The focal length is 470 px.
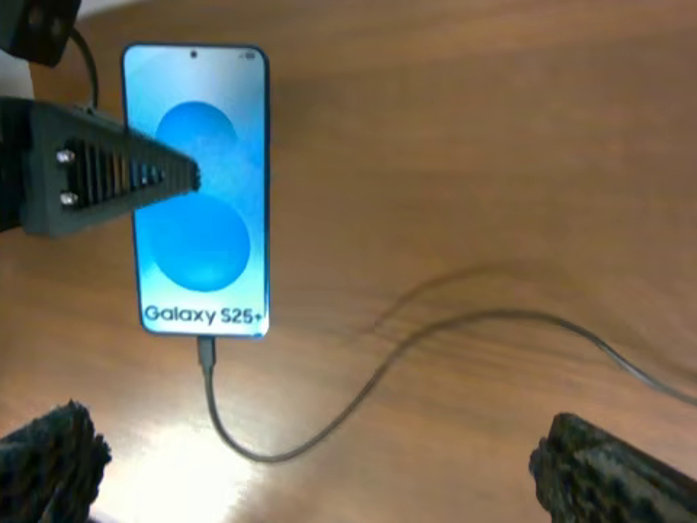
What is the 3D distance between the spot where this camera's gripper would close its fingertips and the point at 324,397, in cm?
39.1

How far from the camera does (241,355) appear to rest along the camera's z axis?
20.67 inches

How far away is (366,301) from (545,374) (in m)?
0.167

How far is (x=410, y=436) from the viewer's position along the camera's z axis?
429 mm

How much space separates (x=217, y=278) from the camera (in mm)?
264

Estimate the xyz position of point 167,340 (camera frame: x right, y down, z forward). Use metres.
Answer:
(-0.228, 0.100, 0.582)

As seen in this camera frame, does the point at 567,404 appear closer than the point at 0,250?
Yes

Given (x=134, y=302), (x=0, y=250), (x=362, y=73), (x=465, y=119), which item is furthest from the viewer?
(x=0, y=250)

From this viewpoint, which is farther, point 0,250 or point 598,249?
point 0,250

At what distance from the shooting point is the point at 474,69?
1.417 feet

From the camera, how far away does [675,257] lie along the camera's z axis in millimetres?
351

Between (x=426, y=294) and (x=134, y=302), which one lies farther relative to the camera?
(x=134, y=302)

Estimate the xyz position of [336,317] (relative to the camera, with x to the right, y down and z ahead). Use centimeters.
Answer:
(-1.3, 5.6, 47.4)

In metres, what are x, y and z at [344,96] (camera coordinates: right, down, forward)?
(-0.004, -0.173, 0.493)

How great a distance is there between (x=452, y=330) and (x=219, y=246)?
0.239 metres

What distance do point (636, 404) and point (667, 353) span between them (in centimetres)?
4.3

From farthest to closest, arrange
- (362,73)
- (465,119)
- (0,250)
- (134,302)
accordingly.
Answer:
(0,250) → (134,302) → (362,73) → (465,119)

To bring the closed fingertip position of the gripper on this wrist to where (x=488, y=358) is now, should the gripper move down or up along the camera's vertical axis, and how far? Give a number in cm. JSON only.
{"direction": "down", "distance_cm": 4.7}

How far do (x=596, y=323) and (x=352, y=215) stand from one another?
234 mm

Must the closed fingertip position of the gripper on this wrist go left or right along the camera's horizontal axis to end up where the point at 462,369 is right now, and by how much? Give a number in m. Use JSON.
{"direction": "right", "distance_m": 0.103}

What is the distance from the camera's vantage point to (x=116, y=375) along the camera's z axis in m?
0.622

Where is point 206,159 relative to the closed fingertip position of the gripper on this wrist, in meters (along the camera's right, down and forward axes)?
(-0.070, -0.089, 0.150)

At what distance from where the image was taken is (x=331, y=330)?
476mm

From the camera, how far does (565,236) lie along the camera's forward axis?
1.265 feet

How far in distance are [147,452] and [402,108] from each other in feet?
1.682

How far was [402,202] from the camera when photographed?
45.3 cm

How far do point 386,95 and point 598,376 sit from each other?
313mm
